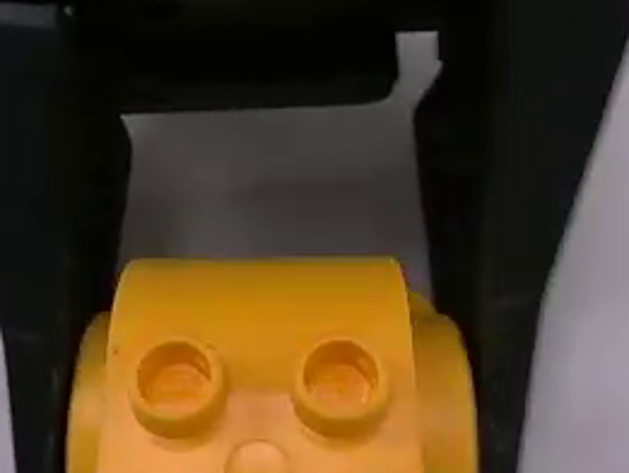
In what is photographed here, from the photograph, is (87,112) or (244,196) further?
(244,196)

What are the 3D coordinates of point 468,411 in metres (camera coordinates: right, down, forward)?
(0.018, 0.020, 0.111)

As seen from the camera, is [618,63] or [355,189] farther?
[355,189]

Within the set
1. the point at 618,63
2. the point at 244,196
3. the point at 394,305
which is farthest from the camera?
the point at 244,196

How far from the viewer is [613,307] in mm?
176

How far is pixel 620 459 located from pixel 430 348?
0.063m

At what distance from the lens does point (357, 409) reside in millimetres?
91

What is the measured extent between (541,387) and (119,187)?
80mm

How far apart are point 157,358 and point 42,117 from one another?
4.1 centimetres

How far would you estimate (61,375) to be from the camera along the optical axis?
13.0 cm

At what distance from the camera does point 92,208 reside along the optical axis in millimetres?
133

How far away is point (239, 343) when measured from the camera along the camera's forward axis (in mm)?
99

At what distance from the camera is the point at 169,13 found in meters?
0.124

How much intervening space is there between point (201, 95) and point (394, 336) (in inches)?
2.66

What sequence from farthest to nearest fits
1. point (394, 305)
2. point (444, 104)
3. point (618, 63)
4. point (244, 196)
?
point (244, 196), point (444, 104), point (618, 63), point (394, 305)

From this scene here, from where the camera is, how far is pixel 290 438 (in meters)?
0.094

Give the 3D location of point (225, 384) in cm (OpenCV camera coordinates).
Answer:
(-0.9, 1.5, 9.5)

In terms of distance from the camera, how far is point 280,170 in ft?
0.636

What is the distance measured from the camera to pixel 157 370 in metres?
0.097

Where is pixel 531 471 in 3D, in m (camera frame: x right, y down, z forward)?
(0.035, 0.038, 0.159)

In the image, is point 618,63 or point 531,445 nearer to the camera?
point 618,63

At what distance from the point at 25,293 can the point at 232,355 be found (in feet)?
0.138
